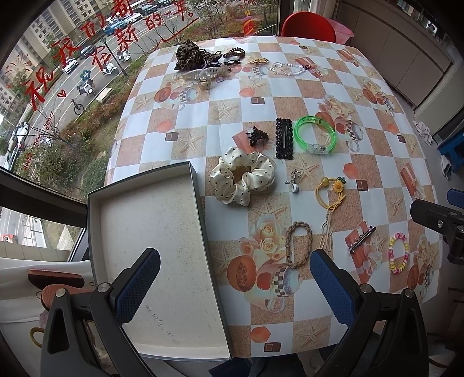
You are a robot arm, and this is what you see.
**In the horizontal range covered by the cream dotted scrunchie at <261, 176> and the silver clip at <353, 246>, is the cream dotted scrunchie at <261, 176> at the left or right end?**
Left.

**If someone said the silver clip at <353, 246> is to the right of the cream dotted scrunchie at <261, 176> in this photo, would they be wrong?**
No.

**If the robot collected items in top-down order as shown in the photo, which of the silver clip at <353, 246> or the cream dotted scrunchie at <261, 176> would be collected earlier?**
The cream dotted scrunchie.

